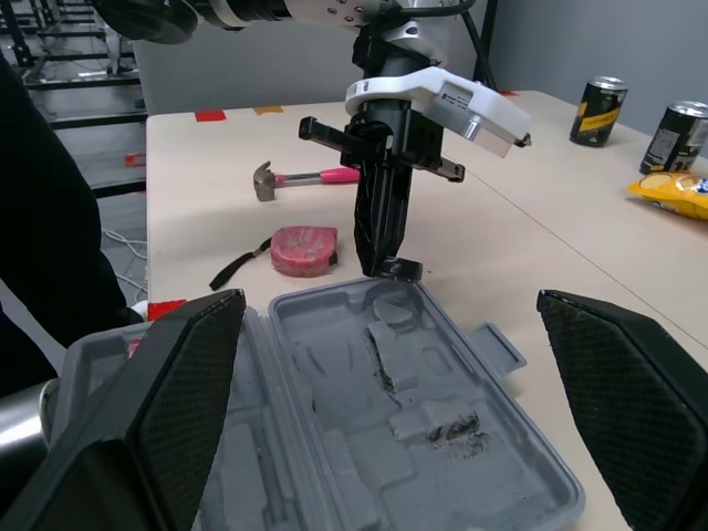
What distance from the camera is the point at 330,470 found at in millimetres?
213

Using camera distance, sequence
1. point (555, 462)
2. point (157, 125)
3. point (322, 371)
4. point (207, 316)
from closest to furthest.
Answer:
point (207, 316) → point (555, 462) → point (322, 371) → point (157, 125)

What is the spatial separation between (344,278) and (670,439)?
30.2cm

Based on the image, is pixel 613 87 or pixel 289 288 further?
pixel 613 87

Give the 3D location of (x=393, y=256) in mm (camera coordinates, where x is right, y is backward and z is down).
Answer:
(29, -282, -8)

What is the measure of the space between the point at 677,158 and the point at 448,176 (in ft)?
1.36

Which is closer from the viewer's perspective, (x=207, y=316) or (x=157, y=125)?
(x=207, y=316)

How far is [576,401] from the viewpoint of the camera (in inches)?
3.37

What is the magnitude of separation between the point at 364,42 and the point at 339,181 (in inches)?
9.08

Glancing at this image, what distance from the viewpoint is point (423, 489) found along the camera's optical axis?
21.0cm

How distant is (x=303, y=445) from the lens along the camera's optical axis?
224 millimetres

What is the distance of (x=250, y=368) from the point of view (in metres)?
0.27

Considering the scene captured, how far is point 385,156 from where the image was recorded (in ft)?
0.85

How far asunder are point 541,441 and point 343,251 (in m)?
0.22

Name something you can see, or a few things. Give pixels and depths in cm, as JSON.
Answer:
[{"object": "hammer", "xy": [304, 176], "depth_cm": 49.6}]

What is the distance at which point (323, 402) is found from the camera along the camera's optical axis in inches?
9.85

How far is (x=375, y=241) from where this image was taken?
0.27 metres

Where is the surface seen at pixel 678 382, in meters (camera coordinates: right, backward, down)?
(0.049, -0.061, 0.017)
